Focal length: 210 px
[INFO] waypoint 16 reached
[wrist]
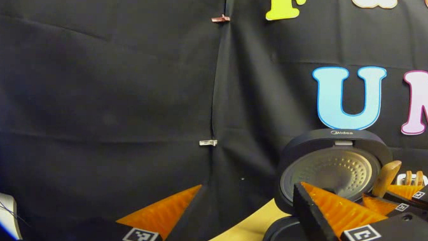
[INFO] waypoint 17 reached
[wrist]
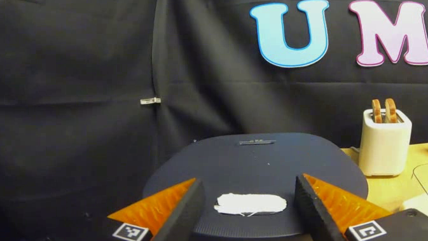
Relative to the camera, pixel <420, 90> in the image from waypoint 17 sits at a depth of 0.47 m.
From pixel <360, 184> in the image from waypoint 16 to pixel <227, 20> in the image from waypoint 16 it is 1.12 m.
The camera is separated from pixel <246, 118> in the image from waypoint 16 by 1.05 m.
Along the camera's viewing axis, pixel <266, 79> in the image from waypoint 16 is 0.96 m out.
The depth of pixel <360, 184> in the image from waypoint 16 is 0.33 m.
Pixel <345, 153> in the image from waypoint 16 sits 0.32 m from the camera.
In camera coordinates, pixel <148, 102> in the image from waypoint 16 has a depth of 0.79 m.
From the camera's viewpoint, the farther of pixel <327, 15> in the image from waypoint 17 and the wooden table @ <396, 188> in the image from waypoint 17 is pixel <327, 15> in the image from waypoint 17.
